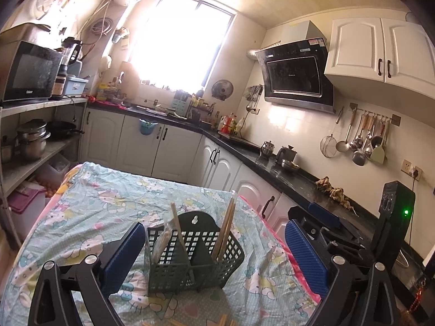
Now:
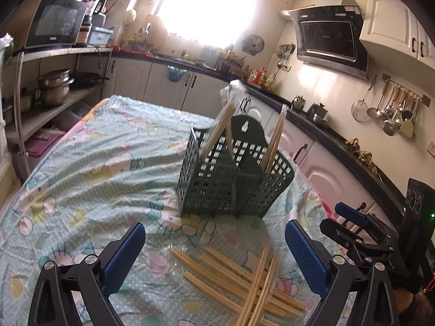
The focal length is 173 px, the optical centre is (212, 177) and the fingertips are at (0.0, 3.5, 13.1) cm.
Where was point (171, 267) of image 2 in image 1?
out of view
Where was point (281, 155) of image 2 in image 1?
[233, 235]
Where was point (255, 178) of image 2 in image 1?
[206, 267]
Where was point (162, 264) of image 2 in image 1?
out of view
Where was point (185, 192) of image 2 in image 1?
[148, 278]
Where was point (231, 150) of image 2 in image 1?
[184, 243]
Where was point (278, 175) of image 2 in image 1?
[228, 259]
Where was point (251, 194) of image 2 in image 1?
[205, 276]
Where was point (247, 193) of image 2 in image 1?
[202, 276]
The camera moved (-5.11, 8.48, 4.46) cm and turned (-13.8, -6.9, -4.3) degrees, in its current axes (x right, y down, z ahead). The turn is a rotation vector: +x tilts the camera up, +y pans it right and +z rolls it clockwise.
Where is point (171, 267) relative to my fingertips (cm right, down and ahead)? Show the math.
In image 1: out of view, so can't triangulate
Depth by eye ≈ 19.3 cm
Right of the camera ≈ -5.2 cm
Down from the camera ≈ 11.3 cm
Offset = (right, down, depth) - fingertips = (-5.2, 11.3, 19.3) - (0.0, 3.5, 13.1) = (-5.2, 7.8, 6.2) cm
Is that point where the fingertips would close? no
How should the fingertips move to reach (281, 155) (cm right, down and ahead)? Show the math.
In image 1: (233, 235)
Lens distortion: too large to triangulate
Depth by eye ≈ 30.3 cm
Right of the camera ≈ 12.9 cm
Down from the camera ≈ -4.2 cm
Offset = (right, down, depth) - fingertips = (12.9, -4.2, 30.3) - (0.0, 3.5, 13.1) = (12.9, -7.7, 17.2) cm
Is that point where the fingertips would close? no
